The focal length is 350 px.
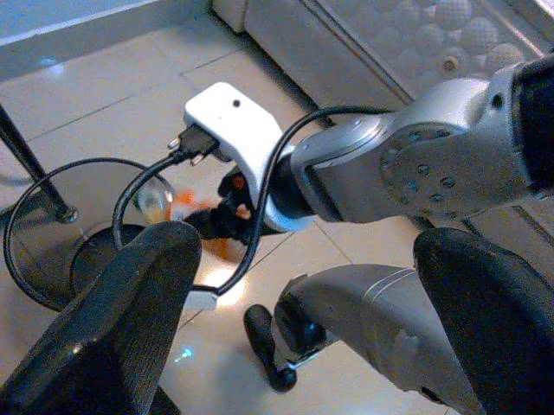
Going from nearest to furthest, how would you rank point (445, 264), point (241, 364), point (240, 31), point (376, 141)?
point (445, 264)
point (376, 141)
point (241, 364)
point (240, 31)

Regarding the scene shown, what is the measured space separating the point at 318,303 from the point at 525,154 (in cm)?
28.7

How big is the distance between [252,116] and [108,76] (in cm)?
79.2

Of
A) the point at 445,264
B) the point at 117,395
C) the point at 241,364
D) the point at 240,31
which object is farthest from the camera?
the point at 240,31

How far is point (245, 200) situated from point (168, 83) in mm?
775

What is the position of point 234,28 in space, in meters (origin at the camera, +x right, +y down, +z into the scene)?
(-0.129, -0.514, 1.008)

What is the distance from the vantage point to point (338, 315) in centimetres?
35.3

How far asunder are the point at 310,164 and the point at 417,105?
0.065m

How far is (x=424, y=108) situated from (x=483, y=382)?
4.74 inches

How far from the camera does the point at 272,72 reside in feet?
3.324

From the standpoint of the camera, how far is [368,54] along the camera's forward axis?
2.642ft

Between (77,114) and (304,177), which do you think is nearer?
(304,177)

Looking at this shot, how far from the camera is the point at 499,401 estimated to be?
0.071 metres

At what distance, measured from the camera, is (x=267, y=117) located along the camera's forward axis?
235mm

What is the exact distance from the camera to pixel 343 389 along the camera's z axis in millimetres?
732

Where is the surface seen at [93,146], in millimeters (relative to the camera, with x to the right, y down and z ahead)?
(-417, -138, 787)

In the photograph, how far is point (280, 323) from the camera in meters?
0.469

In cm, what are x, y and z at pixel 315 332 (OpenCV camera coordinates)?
(4.3, 14.9, 42.2)

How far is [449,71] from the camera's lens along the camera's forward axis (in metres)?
0.715

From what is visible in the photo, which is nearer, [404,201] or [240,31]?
[404,201]

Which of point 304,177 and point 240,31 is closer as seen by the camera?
point 304,177

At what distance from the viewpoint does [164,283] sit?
7.8 centimetres

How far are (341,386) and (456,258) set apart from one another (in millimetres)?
749
